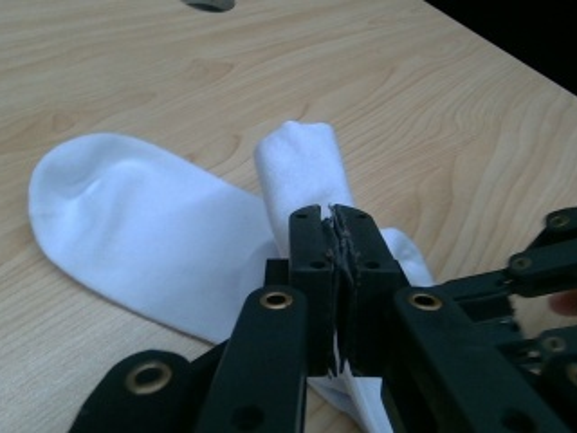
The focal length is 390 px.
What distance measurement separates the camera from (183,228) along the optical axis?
19.4 cm

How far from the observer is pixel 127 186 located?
0.20 metres

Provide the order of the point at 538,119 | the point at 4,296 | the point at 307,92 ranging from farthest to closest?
the point at 538,119, the point at 307,92, the point at 4,296

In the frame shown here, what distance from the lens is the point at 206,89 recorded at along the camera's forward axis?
0.26 metres

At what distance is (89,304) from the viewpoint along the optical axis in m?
0.16

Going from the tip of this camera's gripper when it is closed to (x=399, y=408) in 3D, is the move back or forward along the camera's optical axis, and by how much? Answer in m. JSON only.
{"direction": "back", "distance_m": 0.043}

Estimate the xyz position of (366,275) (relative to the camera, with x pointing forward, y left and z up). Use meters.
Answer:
(0.077, -0.015, -0.011)

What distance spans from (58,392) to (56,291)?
0.134 feet

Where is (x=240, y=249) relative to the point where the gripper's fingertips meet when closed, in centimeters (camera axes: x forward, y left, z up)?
(8.1, 3.3, -0.9)

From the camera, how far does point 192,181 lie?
21.2 cm

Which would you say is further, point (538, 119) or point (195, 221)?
point (538, 119)

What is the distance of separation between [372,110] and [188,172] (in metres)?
0.15

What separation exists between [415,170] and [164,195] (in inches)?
6.36

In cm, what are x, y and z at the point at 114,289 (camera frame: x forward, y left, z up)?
(16.7, 7.5, -3.1)

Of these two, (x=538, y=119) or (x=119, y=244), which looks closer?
(x=119, y=244)

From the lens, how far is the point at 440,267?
216mm

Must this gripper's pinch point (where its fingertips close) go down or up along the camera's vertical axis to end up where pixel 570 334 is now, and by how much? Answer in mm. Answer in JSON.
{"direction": "down", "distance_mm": 25}

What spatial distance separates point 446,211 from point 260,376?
217 mm

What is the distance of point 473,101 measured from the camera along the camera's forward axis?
337mm

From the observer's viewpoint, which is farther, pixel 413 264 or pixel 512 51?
pixel 512 51

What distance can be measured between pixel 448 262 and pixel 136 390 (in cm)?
20.0

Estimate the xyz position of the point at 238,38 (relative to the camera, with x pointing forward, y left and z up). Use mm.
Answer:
(312, 40, 142)

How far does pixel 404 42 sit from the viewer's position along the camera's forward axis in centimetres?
37.6

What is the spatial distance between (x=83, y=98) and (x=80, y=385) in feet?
0.54

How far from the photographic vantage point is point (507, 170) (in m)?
0.29

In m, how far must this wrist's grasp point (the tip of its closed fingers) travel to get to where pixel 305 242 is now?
0.02

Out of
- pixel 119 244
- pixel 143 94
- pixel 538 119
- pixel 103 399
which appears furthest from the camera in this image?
pixel 538 119
